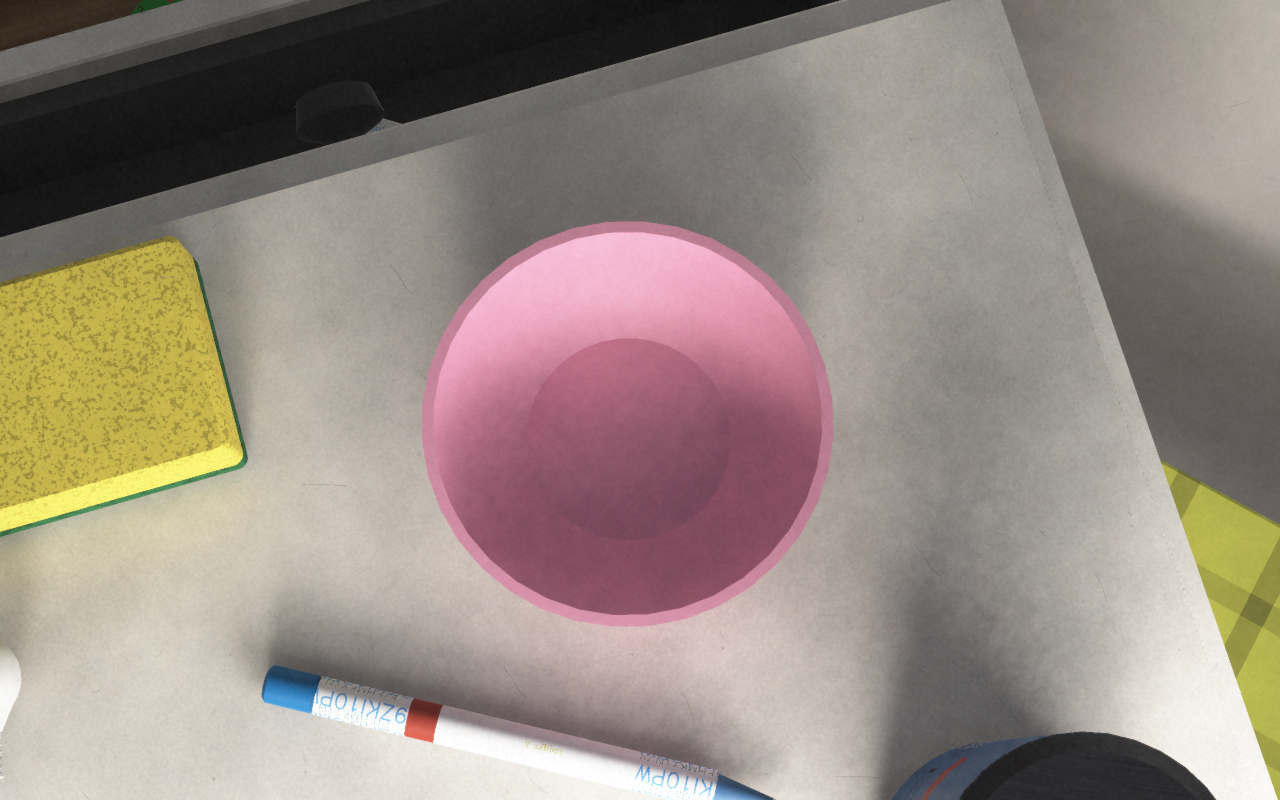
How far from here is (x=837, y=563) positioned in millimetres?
556

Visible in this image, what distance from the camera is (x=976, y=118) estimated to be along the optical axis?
57.9 centimetres

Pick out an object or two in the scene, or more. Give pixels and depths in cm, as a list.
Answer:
- bowl (627, 424): 55.9 cm

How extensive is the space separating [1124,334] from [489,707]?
3.135 ft

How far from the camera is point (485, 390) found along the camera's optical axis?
1.806 ft

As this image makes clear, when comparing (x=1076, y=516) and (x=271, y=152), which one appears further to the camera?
(x=271, y=152)

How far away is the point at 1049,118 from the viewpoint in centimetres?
114.4

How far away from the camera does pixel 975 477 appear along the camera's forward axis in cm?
56.0

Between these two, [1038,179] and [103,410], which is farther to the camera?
[1038,179]

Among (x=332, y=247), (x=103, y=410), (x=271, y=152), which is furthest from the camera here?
(x=271, y=152)

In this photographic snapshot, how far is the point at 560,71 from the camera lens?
0.766 m

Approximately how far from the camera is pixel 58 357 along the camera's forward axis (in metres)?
0.540

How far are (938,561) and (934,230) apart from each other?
93 mm

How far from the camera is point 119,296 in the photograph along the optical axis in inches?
21.38

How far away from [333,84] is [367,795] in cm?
21.5

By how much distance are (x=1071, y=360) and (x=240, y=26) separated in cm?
30.8

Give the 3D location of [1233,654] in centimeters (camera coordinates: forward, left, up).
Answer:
(100.0, -29.0, -12.5)

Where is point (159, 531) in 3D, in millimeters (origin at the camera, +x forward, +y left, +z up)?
(558, 131, -36)
